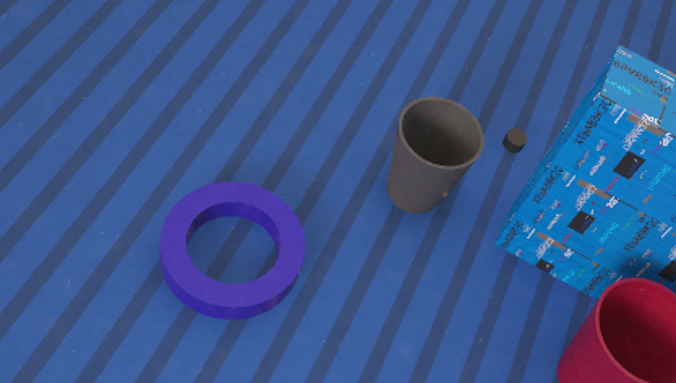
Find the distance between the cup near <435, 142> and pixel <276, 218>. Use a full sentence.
From the cup near <435, 142> to pixel <276, 218> it is 16.5 centimetres.
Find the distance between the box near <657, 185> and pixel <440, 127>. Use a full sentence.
From the box near <657, 185> to pixel <440, 127> it is 20.7 centimetres.
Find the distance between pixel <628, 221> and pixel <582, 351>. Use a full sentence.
From pixel <628, 221> to pixel <582, 351> it is 11.1 centimetres.
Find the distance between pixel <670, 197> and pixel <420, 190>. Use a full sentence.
From pixel <670, 197> to pixel <420, 190> it is 21.0 centimetres.
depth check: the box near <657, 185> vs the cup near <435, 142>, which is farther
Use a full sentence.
Of the pair the box near <657, 185> and the cup near <435, 142>, the one farther out is the cup.
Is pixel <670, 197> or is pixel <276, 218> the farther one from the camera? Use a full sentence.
From the camera's viewpoint, the farther of pixel <670, 197> and pixel <276, 218> is pixel <276, 218>.
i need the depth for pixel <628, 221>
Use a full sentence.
From the viewpoint of this photo, pixel <628, 221> is 64.9 centimetres away.
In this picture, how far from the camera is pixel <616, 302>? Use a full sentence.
The depth at pixel <616, 302> is 65.8 centimetres.
